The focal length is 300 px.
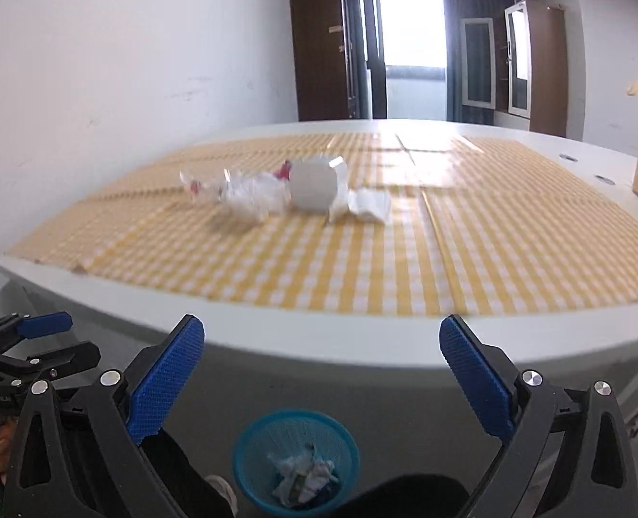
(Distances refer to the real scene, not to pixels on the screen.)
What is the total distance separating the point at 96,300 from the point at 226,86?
4.515 ft

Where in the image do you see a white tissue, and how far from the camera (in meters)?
(369, 207), 0.331 meters

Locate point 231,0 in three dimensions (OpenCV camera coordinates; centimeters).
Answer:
(-48.2, -138.5, 107.5)

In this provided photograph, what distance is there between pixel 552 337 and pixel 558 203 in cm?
31.3

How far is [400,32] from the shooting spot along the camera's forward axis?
8.755 ft

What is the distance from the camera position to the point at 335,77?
212.3 centimetres

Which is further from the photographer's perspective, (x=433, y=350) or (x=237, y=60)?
(x=237, y=60)

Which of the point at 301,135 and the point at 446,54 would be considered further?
the point at 446,54

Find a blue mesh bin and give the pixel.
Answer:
(247, 461)

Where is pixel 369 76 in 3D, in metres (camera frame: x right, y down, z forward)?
(0.596, -2.130, 2.931)

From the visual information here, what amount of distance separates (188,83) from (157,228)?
0.956 meters

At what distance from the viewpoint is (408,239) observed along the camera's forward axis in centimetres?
28.9

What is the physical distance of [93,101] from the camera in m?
0.562

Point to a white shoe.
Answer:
[221, 492]

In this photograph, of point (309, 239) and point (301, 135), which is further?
point (301, 135)

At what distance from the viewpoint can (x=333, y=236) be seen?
0.308 meters

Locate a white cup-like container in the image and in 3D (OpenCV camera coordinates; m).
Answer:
(317,188), at (-0.002, -0.085, 0.349)

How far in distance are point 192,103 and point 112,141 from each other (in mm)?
465

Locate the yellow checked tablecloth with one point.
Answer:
(467,246)

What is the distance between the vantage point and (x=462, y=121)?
282.2 cm

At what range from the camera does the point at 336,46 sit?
1957 mm

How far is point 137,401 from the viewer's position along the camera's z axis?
6.4cm
